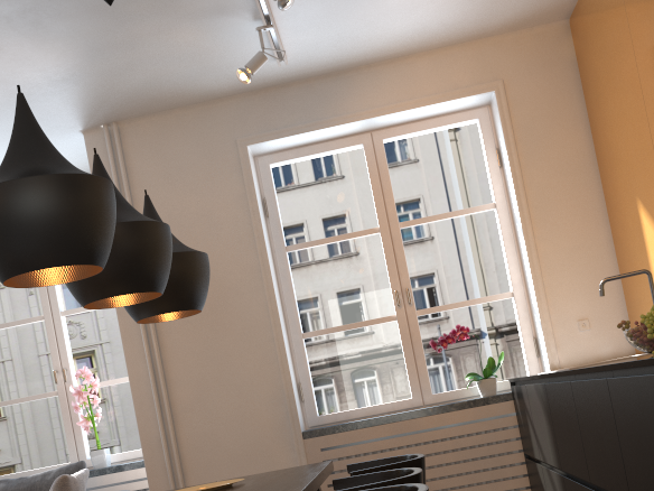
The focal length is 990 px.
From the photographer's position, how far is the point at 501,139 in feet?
19.2

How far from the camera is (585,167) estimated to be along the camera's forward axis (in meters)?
5.69

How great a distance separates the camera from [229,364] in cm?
566

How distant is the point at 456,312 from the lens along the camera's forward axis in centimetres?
5572

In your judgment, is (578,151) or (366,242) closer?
(578,151)

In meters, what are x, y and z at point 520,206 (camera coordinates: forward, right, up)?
(5.67, 1.08, 0.21)

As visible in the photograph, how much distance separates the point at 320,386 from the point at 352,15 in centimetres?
5213

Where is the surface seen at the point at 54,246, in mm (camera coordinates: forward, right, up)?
(2561, -706, -1)

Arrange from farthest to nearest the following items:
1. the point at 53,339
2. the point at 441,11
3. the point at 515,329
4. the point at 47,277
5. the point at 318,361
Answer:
the point at 318,361, the point at 515,329, the point at 53,339, the point at 441,11, the point at 47,277

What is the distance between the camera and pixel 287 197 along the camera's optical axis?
58.6 metres

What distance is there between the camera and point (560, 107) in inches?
226

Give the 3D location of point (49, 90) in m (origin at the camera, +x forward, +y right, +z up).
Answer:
(5.20, -1.43, 0.79)

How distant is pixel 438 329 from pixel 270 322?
5066 centimetres

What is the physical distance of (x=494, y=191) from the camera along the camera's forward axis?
19.5 ft

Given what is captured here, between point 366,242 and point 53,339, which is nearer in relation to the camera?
point 53,339

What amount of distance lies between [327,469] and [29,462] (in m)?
59.9

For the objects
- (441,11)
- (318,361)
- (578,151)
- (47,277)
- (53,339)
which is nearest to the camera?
(47,277)

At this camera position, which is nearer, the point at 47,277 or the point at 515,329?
the point at 47,277

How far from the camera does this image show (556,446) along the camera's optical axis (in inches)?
167

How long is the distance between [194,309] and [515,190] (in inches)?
93.4

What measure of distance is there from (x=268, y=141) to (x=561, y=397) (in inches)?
103

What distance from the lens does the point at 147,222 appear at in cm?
330

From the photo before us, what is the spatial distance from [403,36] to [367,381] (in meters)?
51.2
